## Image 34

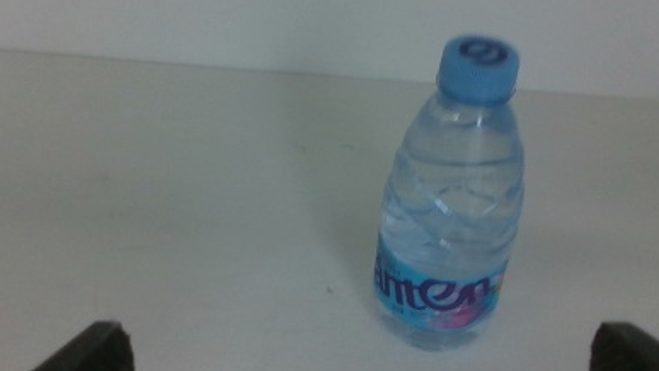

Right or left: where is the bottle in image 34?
Right.
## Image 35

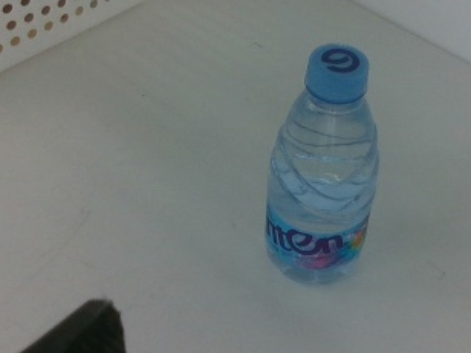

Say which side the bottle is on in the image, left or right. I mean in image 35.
Right.
